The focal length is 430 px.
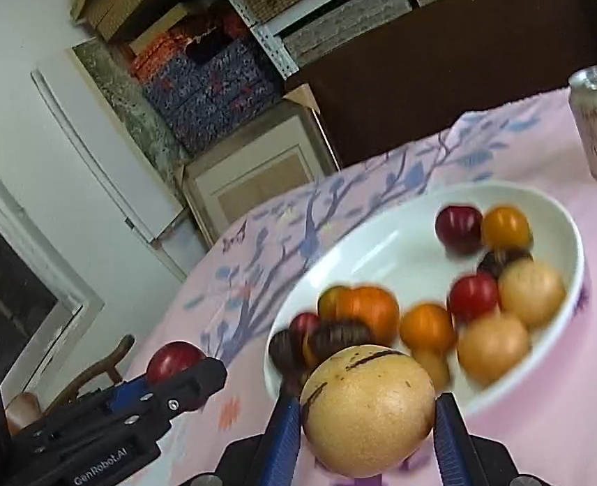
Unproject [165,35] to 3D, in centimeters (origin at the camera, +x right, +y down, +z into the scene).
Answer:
(-52.6, -78.8, 145.1)

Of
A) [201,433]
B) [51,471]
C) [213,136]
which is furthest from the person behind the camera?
[213,136]

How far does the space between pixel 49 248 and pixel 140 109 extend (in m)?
0.65

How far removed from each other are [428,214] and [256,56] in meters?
1.14

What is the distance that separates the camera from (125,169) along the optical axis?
4.947 feet

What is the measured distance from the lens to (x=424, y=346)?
0.844 feet

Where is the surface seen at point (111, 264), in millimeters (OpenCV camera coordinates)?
(-662, 60, 1414)

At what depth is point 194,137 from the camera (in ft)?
5.39

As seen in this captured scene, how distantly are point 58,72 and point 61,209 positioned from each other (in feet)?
1.67

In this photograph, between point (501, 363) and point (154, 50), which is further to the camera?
point (154, 50)

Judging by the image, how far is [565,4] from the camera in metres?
0.77

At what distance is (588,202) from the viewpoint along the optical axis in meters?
0.30

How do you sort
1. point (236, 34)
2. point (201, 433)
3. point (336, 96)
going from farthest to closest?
point (236, 34) → point (336, 96) → point (201, 433)

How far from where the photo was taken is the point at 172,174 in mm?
1666

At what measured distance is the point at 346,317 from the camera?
0.944ft

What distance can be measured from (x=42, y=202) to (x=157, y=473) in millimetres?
1216

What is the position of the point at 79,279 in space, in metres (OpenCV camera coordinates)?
(-0.750, 0.101, 1.330)

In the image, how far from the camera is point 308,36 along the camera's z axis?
1.19m

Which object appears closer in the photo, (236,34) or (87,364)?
(87,364)

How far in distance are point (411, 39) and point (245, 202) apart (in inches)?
30.45

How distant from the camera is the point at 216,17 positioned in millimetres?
1577

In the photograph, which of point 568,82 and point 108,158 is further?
point 108,158

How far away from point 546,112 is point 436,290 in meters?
0.30
